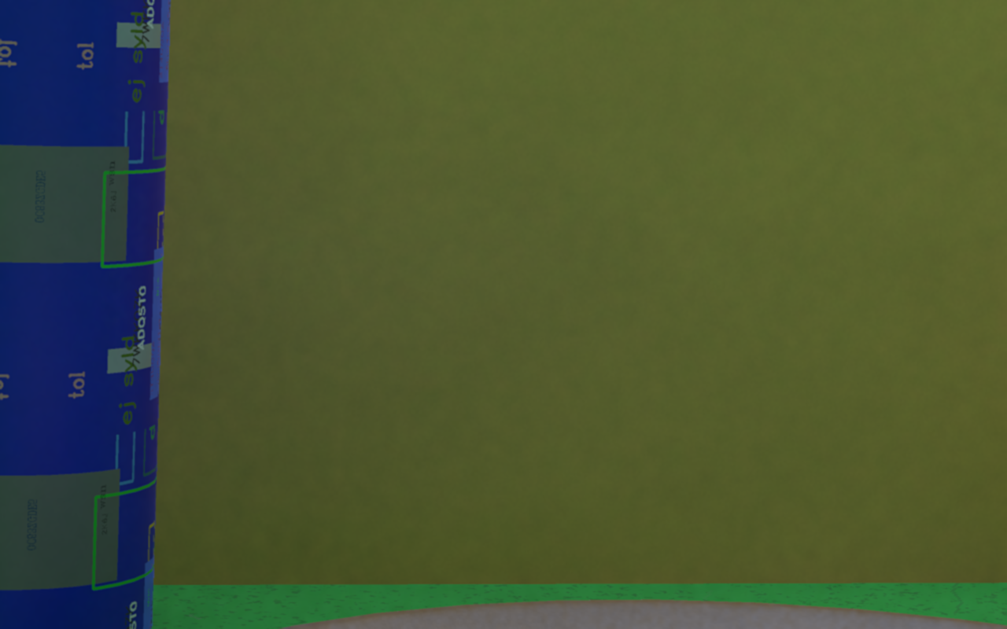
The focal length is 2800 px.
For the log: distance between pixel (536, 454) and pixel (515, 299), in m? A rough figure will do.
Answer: 0.03
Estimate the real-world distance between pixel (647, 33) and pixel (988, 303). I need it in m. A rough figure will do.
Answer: 0.09
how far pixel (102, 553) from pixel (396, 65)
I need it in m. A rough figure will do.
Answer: 0.13
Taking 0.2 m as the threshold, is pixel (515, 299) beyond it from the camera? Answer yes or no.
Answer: Yes
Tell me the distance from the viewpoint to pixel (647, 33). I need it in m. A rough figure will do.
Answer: 0.55
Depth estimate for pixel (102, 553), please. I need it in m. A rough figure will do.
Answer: 0.46
